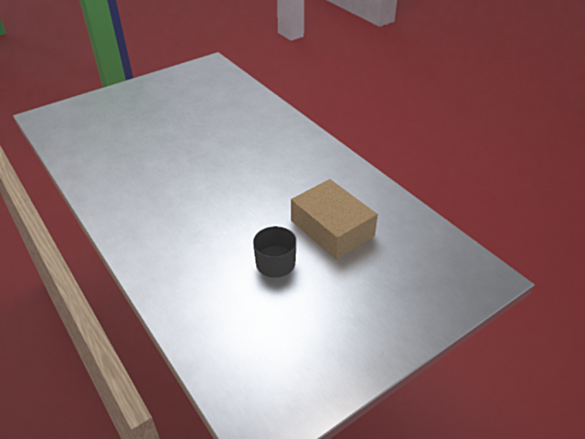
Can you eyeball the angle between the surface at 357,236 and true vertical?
~0 degrees
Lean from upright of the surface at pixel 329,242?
~0 degrees
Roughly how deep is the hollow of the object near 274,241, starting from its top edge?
~0.05 m
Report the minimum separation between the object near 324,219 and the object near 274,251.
~0.06 m
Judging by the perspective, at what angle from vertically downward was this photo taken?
~47 degrees
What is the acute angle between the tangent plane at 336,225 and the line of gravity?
~90 degrees
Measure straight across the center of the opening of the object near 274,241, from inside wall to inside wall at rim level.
~0.08 m
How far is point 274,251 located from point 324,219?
~0.12 m
